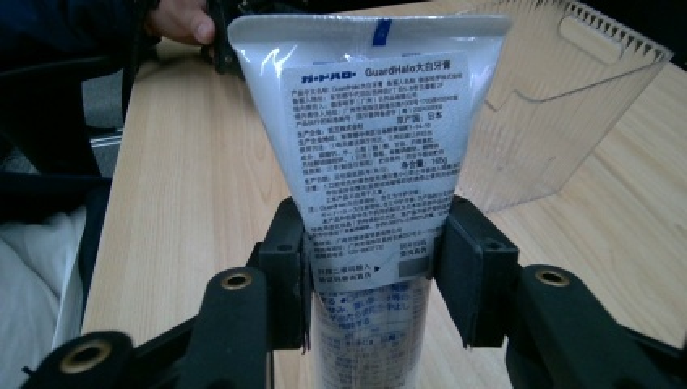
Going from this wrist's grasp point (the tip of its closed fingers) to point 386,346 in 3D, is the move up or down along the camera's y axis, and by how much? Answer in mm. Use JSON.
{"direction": "down", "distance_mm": 36}

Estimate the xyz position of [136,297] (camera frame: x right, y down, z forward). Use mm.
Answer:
(-137, 69, 232)

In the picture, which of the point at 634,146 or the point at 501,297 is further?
the point at 634,146

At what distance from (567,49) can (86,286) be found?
0.431 meters

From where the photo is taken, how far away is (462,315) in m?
0.079

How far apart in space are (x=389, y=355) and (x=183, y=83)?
38.5 cm

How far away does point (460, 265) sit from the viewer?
79mm

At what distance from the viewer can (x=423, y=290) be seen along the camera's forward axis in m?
0.095

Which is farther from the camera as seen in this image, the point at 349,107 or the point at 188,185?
the point at 188,185

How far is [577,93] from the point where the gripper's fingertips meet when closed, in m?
0.158

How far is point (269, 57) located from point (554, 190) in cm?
27.6

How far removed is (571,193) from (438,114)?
0.861 ft

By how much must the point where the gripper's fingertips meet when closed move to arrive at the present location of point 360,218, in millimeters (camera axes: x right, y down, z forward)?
(-5, -1, -31)

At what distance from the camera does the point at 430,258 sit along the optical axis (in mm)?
90

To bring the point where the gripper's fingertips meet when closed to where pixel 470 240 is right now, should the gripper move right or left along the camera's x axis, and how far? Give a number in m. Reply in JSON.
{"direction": "right", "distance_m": 0.018}

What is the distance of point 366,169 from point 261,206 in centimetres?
21.3

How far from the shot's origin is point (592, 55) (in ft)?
0.798

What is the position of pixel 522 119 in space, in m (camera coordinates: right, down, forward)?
(0.103, -0.043, 0.201)

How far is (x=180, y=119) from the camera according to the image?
35.1cm

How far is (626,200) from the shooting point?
0.906ft

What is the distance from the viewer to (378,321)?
0.095 m

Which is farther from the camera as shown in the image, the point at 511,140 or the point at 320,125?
the point at 511,140

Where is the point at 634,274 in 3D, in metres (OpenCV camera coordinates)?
(0.197, 0.054, 0.236)

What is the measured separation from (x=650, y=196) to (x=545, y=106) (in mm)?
164

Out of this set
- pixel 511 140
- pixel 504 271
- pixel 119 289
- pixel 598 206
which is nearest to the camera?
pixel 504 271

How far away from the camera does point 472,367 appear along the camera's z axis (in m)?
0.201

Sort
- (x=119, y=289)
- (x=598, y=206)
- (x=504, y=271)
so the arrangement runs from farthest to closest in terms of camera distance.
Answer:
(x=598, y=206), (x=119, y=289), (x=504, y=271)
